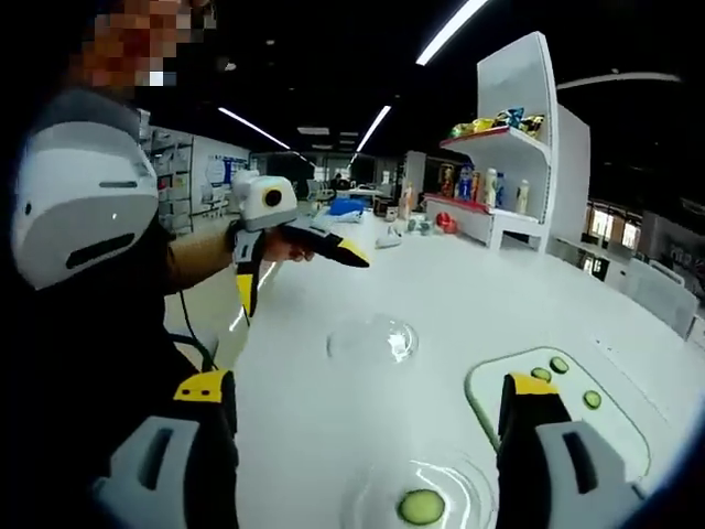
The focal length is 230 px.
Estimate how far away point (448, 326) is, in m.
0.332
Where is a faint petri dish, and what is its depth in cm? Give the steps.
Position in the image: (378, 338)
Edges: (327, 339), (418, 339)
Span in the image = 418 - 327 = 91 px
Real span ≈ 12.1 cm
Depth = focal length × real span / span in the image = 230 × 12.1 / 91 = 30.6 cm
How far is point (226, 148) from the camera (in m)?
5.143
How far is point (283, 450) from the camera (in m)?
0.135
